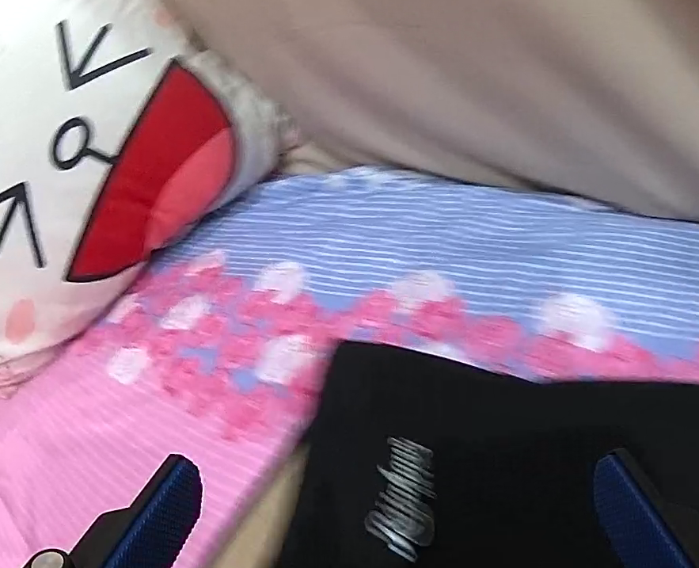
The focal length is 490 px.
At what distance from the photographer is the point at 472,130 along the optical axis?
29.0cm

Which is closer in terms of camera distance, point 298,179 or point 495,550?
point 495,550

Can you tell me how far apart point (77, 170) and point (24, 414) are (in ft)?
0.611

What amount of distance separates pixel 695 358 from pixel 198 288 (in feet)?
1.065

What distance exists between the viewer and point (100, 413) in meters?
0.283

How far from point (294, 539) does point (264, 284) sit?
7.44 inches

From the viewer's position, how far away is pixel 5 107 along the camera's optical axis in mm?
270

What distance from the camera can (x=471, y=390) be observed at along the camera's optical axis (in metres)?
0.202

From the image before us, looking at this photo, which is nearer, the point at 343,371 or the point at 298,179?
the point at 343,371

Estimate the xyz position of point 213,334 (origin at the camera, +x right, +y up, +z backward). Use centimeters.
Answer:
(-8.9, -3.2, -30.9)

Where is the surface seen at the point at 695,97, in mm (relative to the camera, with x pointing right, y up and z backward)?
(166, 97, -184)

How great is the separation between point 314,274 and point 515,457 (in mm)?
188

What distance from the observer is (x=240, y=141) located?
1.245 ft

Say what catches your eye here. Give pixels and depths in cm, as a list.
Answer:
- white cartoon-face pillow [56, 171]: 29.9 cm
- black folded pants [555, 543]: 14.5 cm

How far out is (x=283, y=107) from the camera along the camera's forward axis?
37.7 centimetres

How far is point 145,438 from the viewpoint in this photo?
254 mm

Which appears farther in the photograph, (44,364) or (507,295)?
(44,364)

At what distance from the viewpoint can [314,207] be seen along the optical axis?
38.9 centimetres
